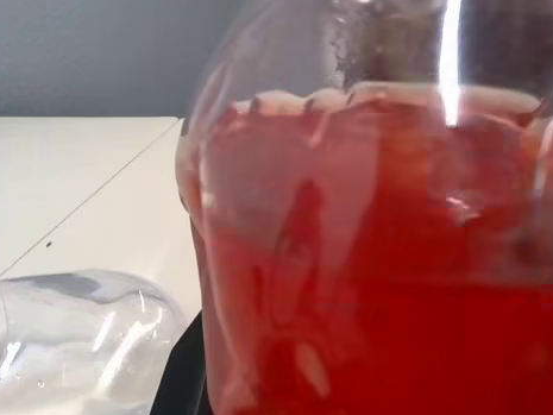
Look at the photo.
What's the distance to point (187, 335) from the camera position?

7.3 centimetres

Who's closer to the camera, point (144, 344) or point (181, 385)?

Point (181, 385)

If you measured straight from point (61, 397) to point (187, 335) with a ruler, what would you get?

18.5 centimetres

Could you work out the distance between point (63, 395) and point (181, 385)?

18.9 centimetres

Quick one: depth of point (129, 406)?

22.0 centimetres

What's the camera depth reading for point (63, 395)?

22.3 centimetres

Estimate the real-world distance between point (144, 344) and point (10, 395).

6.3 centimetres

